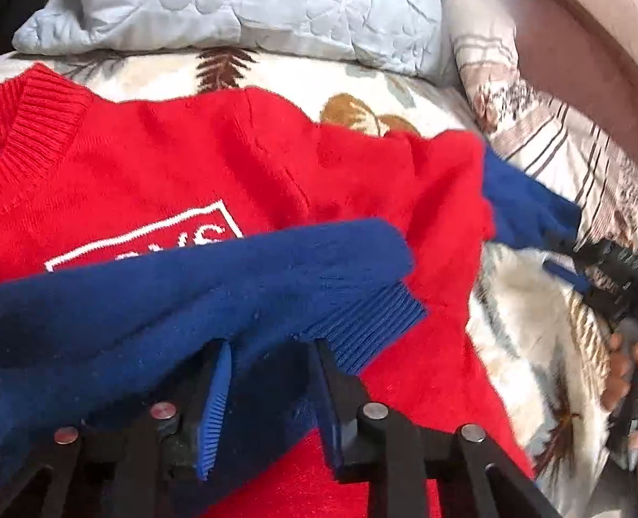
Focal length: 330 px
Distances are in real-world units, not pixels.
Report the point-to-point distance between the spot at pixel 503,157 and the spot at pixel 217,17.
Around 346 millimetres
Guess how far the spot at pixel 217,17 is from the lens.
Around 176 millimetres
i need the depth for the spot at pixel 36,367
Around 72 millimetres
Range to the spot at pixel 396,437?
Around 66 millimetres
